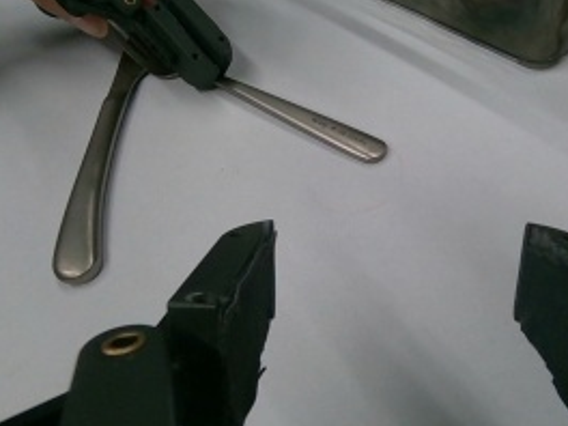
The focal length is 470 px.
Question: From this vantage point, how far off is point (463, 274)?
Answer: I'd estimate 148 mm.

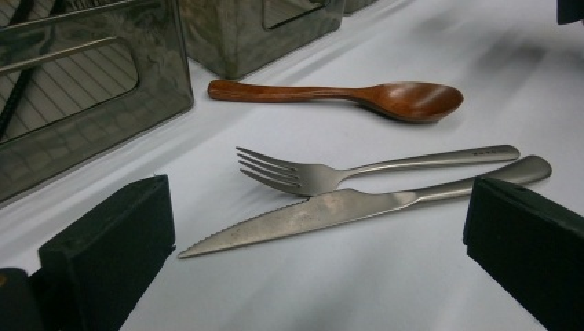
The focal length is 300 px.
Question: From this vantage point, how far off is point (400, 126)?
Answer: I'd estimate 218 mm.

